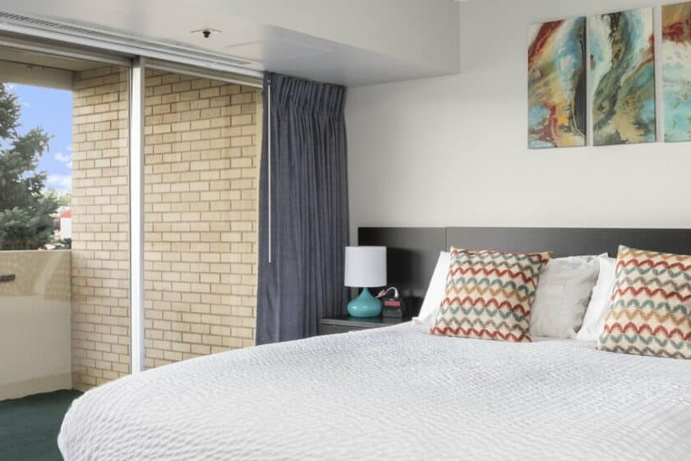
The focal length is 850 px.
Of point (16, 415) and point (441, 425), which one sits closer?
point (441, 425)

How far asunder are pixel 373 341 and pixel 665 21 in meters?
1.95

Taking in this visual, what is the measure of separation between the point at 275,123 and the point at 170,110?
0.53 metres

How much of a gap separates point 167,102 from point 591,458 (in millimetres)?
3101

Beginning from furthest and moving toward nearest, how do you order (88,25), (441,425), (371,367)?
(88,25), (371,367), (441,425)

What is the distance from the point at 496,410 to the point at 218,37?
220cm

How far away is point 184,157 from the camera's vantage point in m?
4.52

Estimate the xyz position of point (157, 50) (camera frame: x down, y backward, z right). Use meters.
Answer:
(-0.83, -4.02, -0.84)

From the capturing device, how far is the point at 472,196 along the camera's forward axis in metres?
4.49

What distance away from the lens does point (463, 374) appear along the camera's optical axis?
2.73 m

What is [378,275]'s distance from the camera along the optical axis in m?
4.53

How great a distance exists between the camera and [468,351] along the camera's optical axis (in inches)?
126

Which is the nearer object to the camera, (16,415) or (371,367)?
(371,367)

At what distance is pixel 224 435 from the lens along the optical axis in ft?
7.59

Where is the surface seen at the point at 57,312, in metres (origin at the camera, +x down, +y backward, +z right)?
(0.36, -3.93, -1.23)

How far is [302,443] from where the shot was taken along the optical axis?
2.16m

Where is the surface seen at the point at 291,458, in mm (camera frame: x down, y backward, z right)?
(562, -2146, -123)

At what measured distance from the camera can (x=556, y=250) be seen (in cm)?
406

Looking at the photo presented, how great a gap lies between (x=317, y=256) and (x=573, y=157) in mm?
1510

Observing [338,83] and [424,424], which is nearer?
[424,424]

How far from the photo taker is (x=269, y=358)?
3012mm

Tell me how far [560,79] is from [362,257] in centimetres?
139

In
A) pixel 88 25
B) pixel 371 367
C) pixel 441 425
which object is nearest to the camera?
pixel 441 425
